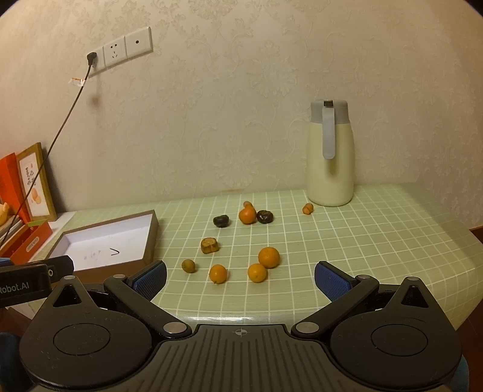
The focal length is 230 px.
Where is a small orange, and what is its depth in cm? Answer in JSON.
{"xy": [257, 273], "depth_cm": 36.3}
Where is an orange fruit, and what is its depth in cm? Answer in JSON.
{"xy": [269, 256], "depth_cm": 38.6}
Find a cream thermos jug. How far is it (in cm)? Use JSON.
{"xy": [331, 153], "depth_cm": 44.1}
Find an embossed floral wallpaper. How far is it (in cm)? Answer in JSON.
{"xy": [210, 113], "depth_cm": 59.1}
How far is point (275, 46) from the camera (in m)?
0.488
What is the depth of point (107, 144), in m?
0.645
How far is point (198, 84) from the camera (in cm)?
55.4
